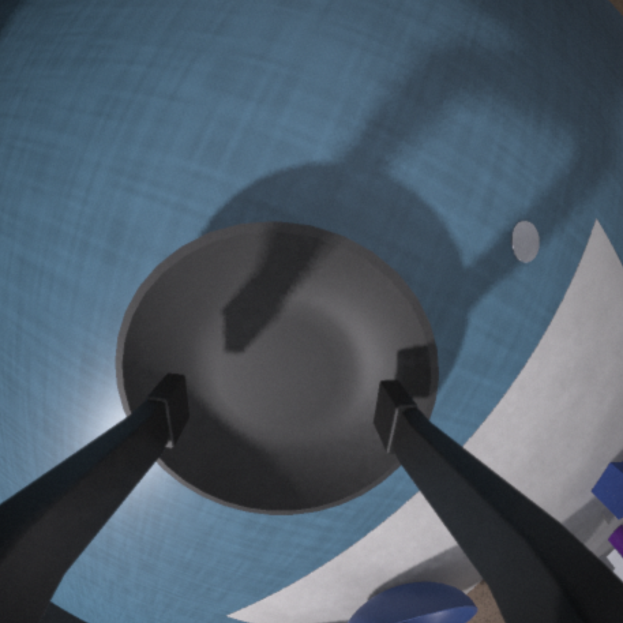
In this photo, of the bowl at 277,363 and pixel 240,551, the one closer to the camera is the bowl at 277,363.
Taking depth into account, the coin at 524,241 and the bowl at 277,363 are 118 millimetres apart.
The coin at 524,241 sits 111 millimetres from the camera.
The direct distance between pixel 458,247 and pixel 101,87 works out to 171 millimetres.
